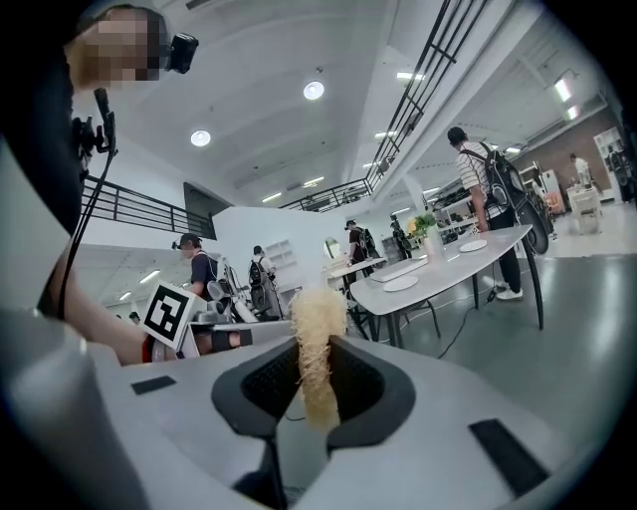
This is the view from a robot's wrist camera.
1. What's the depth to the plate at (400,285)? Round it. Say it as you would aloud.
Two feet
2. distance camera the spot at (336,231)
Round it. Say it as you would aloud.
Thirteen feet
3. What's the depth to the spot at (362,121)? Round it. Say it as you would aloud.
Eleven feet
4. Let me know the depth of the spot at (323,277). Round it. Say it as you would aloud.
Thirteen feet
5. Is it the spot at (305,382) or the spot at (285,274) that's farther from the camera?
The spot at (285,274)
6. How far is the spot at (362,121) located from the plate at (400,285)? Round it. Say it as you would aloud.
Seventeen feet
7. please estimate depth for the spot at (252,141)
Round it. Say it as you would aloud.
Fourteen feet
